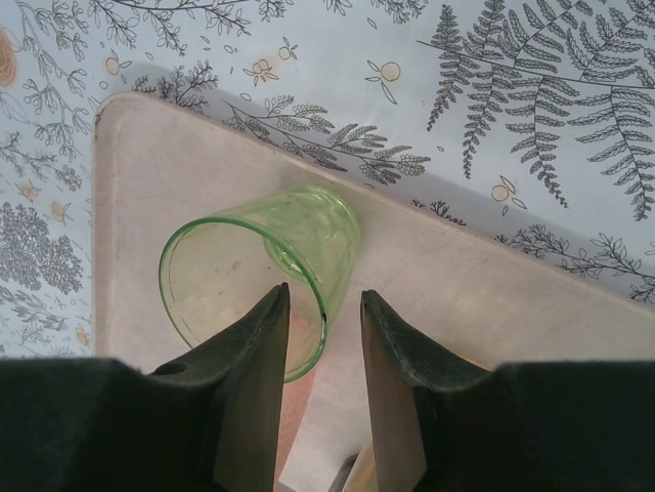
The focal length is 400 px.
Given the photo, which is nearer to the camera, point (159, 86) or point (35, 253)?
point (159, 86)

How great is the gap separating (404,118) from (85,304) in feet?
0.961

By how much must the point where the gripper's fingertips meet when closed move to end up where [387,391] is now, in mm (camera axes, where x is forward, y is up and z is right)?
(-68, -11, 13)

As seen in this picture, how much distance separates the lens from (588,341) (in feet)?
0.628

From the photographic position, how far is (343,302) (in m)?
0.231

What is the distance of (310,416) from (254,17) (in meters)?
0.245

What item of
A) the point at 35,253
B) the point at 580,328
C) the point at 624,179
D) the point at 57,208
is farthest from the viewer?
the point at 35,253

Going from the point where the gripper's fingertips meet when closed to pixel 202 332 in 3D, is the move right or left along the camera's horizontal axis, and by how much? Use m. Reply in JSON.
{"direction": "left", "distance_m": 0.053}

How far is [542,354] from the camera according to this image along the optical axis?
20.2cm

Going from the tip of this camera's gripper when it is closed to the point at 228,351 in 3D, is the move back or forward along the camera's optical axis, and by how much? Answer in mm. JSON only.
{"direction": "back", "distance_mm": 63}

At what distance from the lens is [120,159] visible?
0.248 m

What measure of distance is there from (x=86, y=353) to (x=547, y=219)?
14.66 inches

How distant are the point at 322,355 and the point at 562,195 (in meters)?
0.160

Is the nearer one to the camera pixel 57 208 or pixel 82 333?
pixel 57 208

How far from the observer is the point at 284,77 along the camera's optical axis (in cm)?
19.6

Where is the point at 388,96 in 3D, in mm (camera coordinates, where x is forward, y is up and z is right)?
(183, 67, 27)

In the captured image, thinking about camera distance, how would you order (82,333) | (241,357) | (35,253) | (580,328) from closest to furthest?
(241,357)
(580,328)
(35,253)
(82,333)

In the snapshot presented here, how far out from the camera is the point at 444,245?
19.8 centimetres

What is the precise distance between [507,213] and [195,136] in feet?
0.547

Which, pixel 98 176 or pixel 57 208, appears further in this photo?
pixel 57 208

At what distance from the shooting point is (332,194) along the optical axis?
0.673ft

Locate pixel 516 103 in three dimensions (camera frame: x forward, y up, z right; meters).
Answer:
(0.167, 0.059, 0.078)

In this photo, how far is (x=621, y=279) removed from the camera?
0.585 ft

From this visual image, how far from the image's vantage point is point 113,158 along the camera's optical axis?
0.248 m

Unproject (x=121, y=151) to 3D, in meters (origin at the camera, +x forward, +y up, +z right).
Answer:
(0.245, 0.057, -0.127)

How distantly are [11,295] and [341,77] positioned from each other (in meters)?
0.360

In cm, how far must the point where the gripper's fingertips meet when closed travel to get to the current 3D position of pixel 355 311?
8.5
